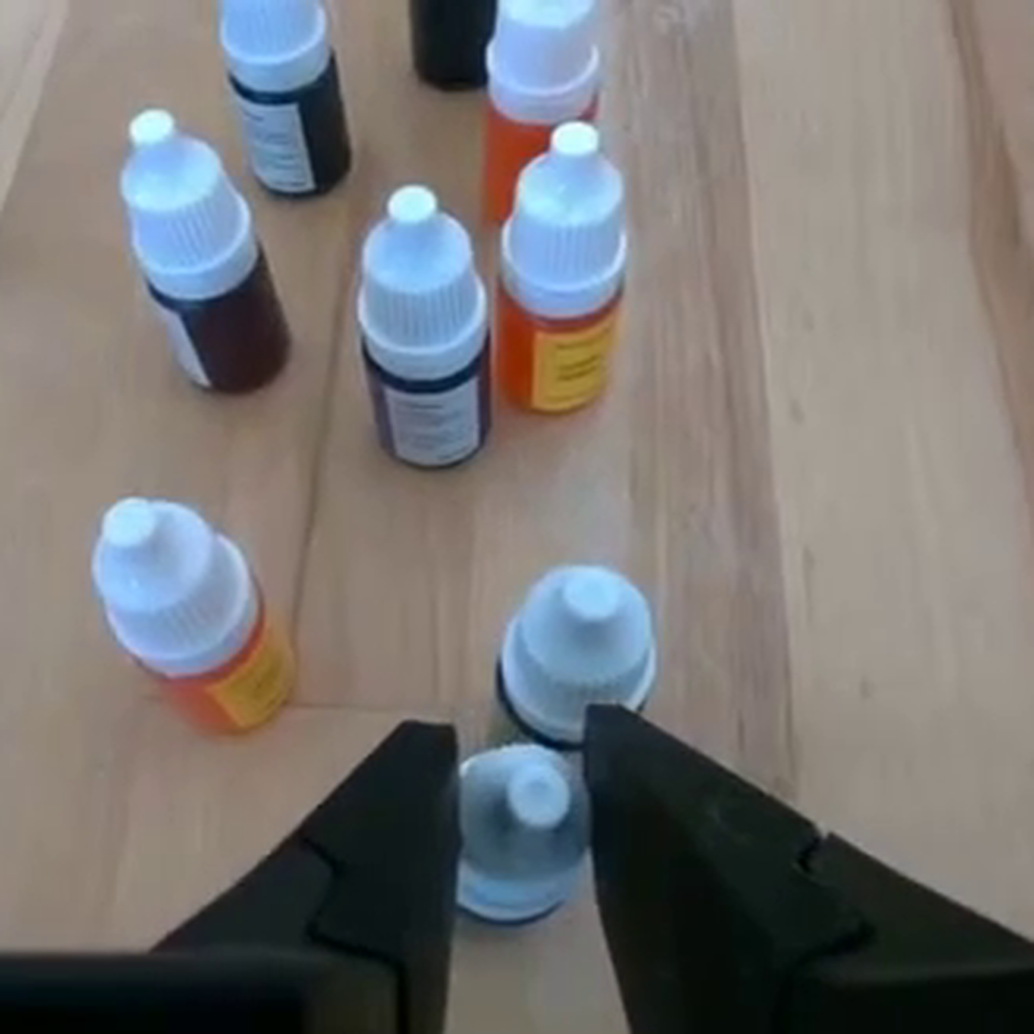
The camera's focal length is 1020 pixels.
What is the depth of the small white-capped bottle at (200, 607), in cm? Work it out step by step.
Real size ≈ 1.7 cm
Edges: (125, 648), (252, 580)
Apparent size = sqrt((252 - 125)^2 + (648 - 580)^2) = 144 px
Depth = focal length * real size / apparent size = 1020 * 1.7 / 144 = 12.0 cm
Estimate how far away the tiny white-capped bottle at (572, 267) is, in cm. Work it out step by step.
Real size ≈ 1.7 cm
Edges: (500, 264), (622, 270)
Apparent size = sqrt((622 - 500)^2 + (270 - 264)^2) = 122 px
Depth = focal length * real size / apparent size = 1020 * 1.7 / 122 = 14.2 cm
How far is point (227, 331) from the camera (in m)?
0.158
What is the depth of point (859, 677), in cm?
14.6
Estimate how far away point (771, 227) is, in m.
0.180
